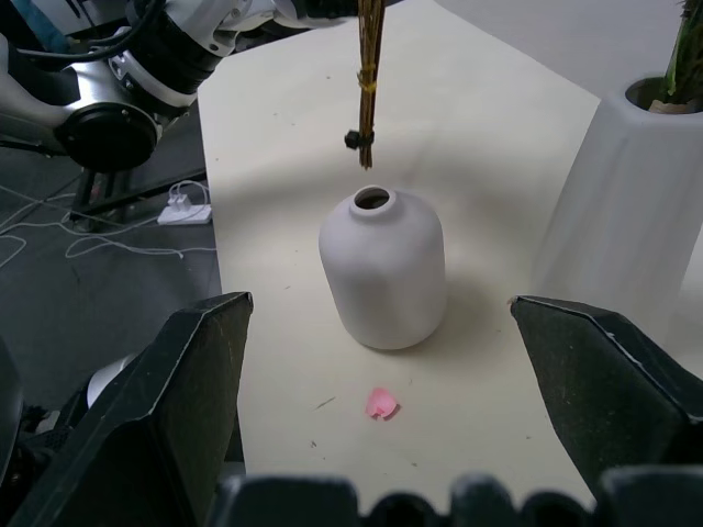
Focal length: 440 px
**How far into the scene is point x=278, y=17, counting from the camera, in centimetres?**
29.5

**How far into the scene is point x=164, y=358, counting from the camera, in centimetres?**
6.6

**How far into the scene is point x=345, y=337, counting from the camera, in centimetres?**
29.4

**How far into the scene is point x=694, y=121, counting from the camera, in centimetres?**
15.8

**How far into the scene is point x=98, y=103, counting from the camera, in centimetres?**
29.8

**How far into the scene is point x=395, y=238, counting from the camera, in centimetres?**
22.7

